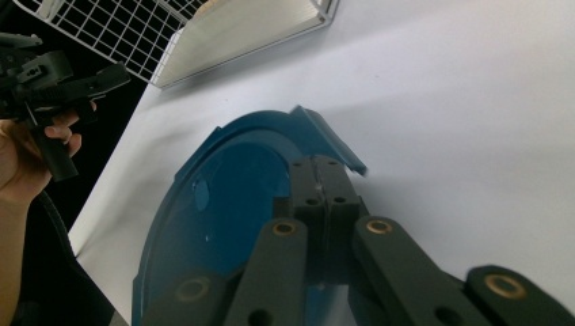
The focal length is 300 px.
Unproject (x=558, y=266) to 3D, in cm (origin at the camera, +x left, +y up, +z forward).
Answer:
(-10.3, -4.0, 11.2)

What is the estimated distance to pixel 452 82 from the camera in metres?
0.172

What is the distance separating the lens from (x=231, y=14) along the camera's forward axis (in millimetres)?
437

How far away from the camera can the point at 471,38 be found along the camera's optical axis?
0.175 metres

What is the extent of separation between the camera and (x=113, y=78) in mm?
350

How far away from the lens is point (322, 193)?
0.087 m

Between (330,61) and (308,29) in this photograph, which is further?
(308,29)

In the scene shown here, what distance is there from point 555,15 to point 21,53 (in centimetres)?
46.4

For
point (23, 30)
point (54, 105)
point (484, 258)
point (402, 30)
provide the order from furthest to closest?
point (23, 30), point (54, 105), point (402, 30), point (484, 258)

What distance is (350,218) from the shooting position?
0.263ft

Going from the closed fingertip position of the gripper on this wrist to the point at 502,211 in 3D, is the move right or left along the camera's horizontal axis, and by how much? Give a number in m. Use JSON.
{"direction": "right", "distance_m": 0.087}

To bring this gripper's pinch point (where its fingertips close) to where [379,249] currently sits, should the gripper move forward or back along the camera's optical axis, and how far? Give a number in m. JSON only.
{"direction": "back", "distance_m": 0.051}

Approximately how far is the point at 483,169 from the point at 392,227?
102 millimetres

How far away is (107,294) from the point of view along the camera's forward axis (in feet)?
1.180

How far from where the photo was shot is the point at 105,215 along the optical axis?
0.482 metres

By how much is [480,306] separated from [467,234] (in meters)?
0.100

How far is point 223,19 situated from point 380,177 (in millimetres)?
388

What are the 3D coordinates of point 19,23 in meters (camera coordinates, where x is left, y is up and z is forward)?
(0.998, 0.518, 1.097)

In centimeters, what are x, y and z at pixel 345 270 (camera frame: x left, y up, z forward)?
(-1.7, -3.1, 8.4)

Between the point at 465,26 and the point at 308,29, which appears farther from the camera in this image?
the point at 308,29

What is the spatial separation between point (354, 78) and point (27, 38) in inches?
14.58

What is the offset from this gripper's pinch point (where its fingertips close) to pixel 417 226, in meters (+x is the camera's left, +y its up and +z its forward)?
(-0.058, -0.026, 0.039)

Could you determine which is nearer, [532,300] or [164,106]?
[532,300]

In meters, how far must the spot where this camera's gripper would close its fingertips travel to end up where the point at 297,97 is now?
0.167

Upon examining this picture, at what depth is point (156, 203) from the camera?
36.9cm

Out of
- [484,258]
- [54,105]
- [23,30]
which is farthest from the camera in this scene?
[23,30]

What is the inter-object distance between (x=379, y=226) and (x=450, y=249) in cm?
8.9
